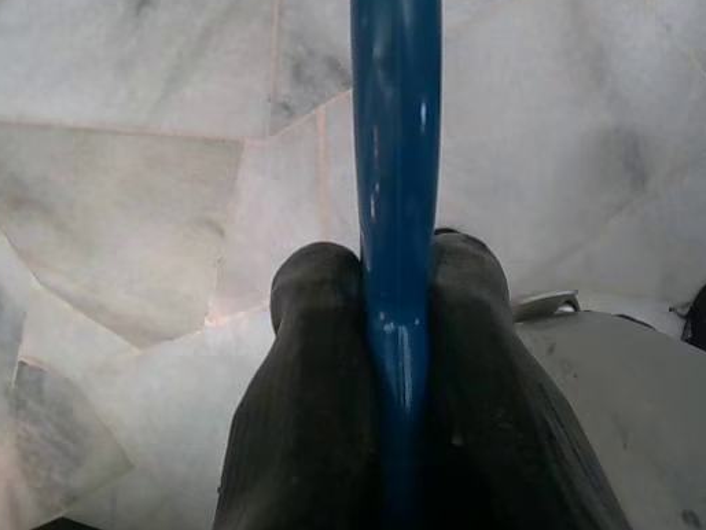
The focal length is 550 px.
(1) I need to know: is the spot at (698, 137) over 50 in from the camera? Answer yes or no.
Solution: No.
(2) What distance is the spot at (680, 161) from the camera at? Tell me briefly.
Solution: Its depth is about 23.6 in.
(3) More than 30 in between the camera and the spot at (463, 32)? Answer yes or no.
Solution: No.
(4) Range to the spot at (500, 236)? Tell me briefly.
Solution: 24.4 in from the camera.
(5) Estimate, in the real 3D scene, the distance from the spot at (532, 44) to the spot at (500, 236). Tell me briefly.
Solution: I'd say 8.4 in.
